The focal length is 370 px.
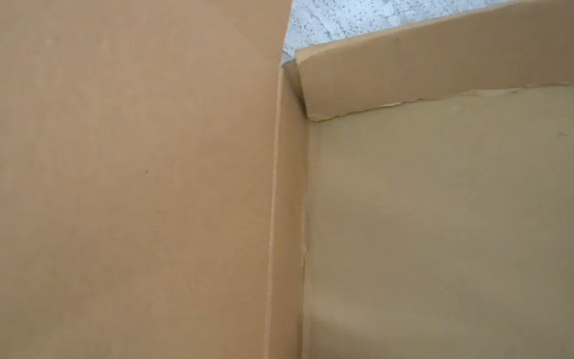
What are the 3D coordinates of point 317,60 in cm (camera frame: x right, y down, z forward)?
(1.1, -5.1, 19.5)

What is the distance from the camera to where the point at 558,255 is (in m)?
0.196

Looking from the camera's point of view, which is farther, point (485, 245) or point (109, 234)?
point (485, 245)

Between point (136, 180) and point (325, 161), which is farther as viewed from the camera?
point (325, 161)

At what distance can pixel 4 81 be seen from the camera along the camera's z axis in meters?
0.066

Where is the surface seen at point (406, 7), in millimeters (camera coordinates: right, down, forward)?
(60, -86, 245)

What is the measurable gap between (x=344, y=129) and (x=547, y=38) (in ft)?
0.271

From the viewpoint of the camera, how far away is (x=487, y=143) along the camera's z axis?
0.213 m

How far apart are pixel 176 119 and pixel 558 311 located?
177 millimetres

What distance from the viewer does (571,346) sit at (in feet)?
0.601

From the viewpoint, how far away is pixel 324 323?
0.199 meters

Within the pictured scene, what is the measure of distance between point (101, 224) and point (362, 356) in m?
0.151

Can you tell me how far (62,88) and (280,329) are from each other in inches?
5.50

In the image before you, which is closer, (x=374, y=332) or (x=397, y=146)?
(x=374, y=332)

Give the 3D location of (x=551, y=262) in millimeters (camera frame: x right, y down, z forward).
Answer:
(109, 36, 195)

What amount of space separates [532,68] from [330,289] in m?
0.126

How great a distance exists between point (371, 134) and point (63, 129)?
17.1 centimetres

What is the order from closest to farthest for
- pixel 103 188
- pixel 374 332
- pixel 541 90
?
pixel 103 188
pixel 374 332
pixel 541 90

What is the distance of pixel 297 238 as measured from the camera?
205 mm

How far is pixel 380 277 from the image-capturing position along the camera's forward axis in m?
0.202

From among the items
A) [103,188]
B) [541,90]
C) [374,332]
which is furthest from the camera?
[541,90]

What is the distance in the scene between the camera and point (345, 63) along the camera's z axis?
0.198 metres

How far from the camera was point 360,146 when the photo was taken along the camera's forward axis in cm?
22.2
